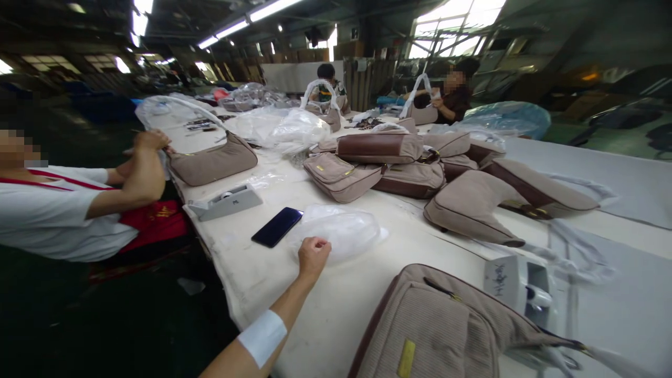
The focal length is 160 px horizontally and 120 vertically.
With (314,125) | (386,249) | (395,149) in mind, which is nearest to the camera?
(386,249)

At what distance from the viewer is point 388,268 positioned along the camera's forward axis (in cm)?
41.7

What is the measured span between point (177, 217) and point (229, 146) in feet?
1.639

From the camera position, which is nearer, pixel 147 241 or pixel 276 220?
pixel 276 220

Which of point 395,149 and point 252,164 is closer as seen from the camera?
point 395,149

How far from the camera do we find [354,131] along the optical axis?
1.291 metres

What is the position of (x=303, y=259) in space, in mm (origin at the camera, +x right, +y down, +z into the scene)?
(-76, 211, 363)

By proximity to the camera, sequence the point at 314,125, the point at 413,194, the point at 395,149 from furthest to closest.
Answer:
the point at 314,125 → the point at 413,194 → the point at 395,149

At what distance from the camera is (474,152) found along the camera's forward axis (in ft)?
2.433

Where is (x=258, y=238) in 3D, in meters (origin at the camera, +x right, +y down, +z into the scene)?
(-0.245, 0.213, 0.513)

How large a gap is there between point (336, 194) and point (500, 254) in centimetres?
50.4

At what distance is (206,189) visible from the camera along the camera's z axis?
744mm

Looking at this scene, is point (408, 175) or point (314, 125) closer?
point (408, 175)

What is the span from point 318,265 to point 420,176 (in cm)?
48.5

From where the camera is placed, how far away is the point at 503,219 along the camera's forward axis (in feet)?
1.895

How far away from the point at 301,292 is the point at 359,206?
35.8 centimetres

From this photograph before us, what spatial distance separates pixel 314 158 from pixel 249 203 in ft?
1.131

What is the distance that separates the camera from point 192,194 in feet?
2.415

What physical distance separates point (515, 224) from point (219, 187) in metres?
1.175

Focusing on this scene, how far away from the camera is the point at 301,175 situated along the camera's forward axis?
0.780 metres

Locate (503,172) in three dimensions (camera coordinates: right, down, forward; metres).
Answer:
(0.649, -0.080, 0.639)

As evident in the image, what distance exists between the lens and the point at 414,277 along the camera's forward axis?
0.310 m

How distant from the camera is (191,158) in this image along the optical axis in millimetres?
700
